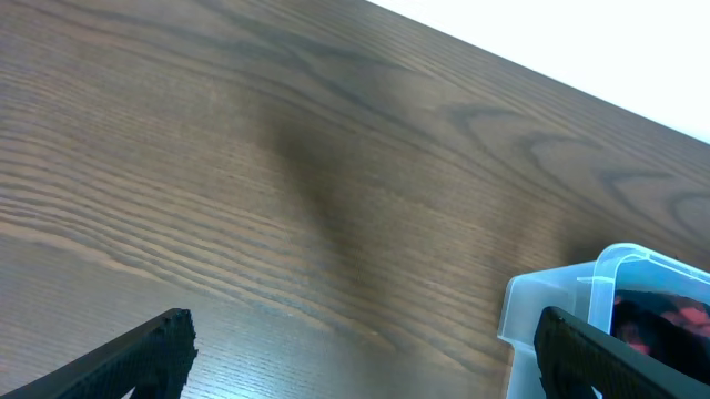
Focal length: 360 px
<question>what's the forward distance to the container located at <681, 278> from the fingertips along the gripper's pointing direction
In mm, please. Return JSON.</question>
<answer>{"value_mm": 135}</answer>
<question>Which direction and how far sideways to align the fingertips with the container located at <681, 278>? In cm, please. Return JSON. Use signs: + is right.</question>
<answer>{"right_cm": 23}</answer>
